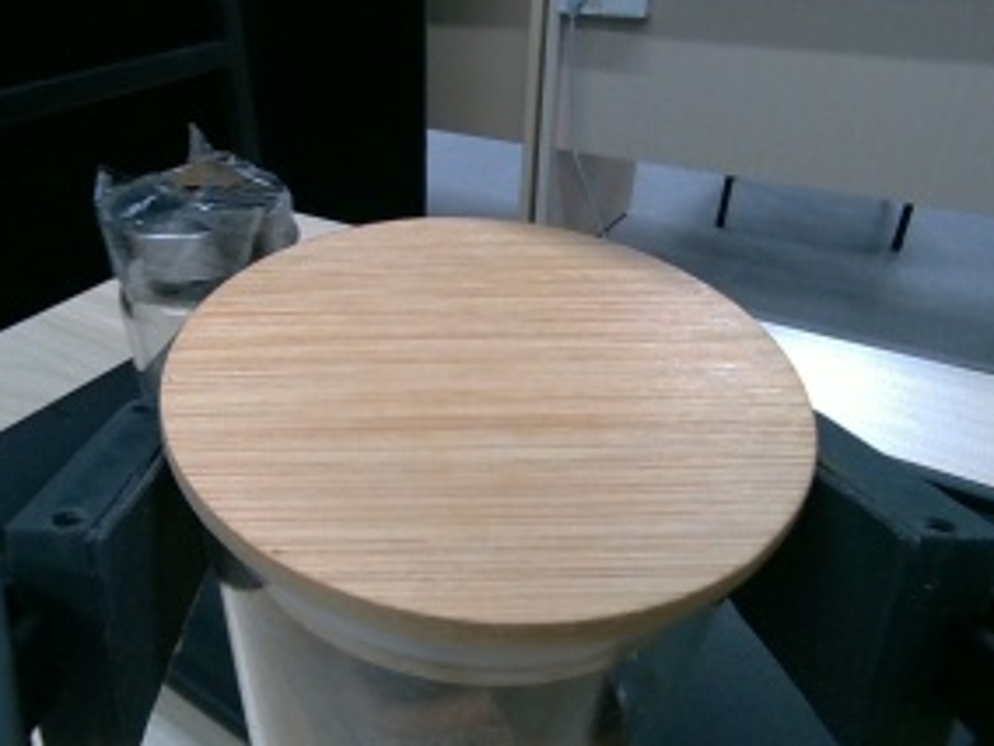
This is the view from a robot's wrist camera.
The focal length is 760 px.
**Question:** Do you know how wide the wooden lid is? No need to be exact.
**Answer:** around 53 mm

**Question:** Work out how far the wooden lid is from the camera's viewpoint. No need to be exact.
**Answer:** around 63 mm

